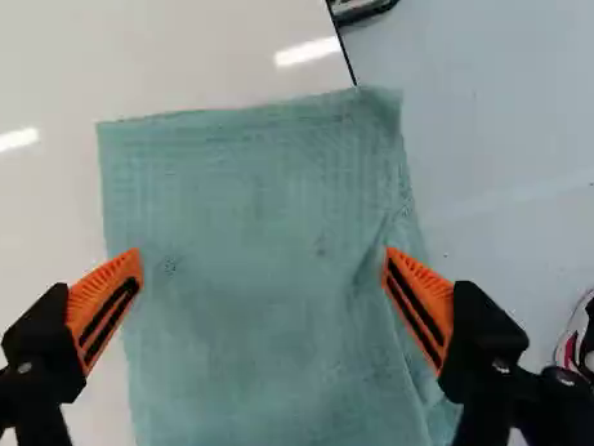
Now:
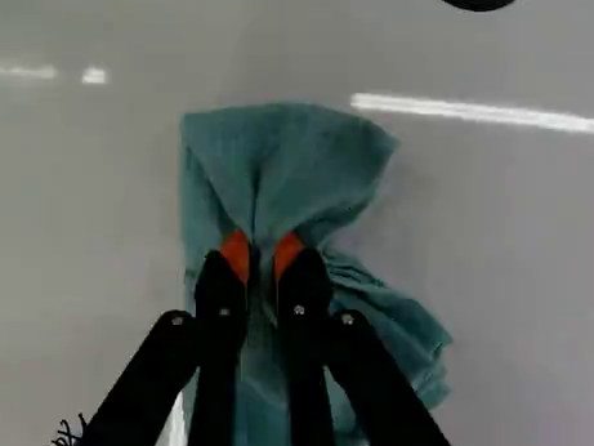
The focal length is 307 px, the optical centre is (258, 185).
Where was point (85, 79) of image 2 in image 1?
out of view
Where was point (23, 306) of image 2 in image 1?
out of view
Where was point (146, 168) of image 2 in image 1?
out of view
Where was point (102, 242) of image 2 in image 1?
out of view
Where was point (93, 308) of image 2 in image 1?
out of view
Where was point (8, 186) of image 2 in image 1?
out of view
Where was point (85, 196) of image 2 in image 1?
out of view
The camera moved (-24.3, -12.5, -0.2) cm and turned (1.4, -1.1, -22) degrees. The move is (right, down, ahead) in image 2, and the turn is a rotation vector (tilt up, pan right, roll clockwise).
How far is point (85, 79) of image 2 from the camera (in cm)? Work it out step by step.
Match in image 1: out of view, so can't triangulate
Depth by eye: about 22.3 cm
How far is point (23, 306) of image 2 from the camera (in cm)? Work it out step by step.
Match in image 1: out of view, so can't triangulate
Depth by eye: about 21.1 cm
